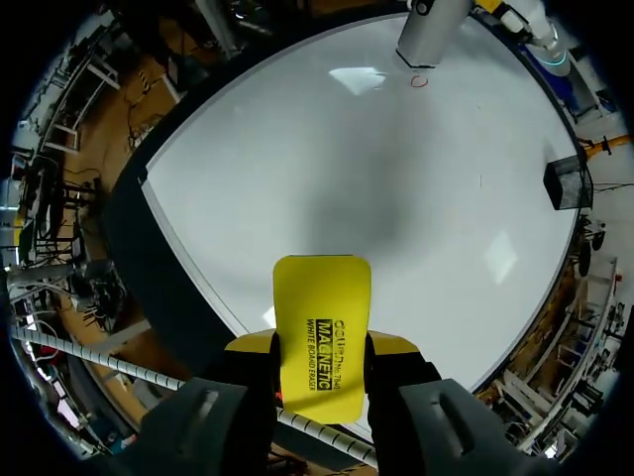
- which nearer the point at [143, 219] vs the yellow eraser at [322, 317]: yellow eraser at [322, 317]
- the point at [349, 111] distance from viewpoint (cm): 20.1
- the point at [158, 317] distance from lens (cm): 21.1
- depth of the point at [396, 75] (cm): 19.8
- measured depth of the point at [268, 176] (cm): 20.4
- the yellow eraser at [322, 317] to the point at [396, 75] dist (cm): 29.4
